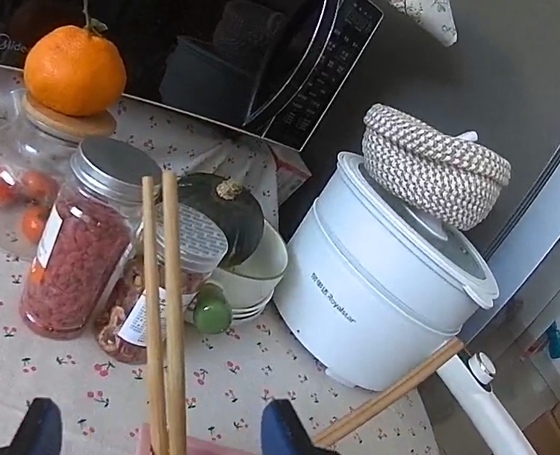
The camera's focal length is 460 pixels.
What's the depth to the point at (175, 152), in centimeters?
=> Looks like 58.7 centimeters.
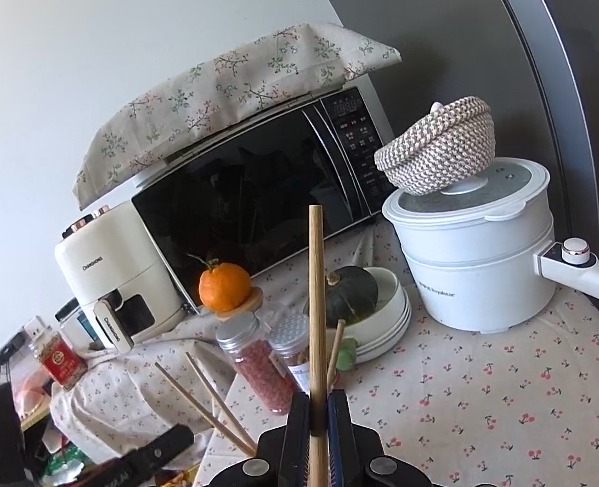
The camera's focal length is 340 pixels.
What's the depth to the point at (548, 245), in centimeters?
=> Looks like 32.5 centimeters.
